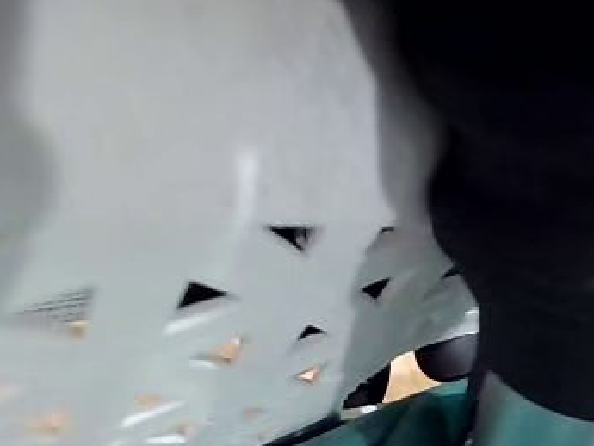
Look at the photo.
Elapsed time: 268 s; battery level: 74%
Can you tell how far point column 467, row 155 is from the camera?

Depth: 6 cm.

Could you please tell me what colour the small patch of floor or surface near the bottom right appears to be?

Light tan or orange-brown

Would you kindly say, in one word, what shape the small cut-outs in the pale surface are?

Triangles

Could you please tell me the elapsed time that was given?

The elapsed time given is 268 s.

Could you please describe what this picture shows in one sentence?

A blurry close-up shows a pale grey surface with triangular cut-outs, a large black shape on the right, and some teal material along the bottom.

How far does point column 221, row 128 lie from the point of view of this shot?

Depth: 5 cm.

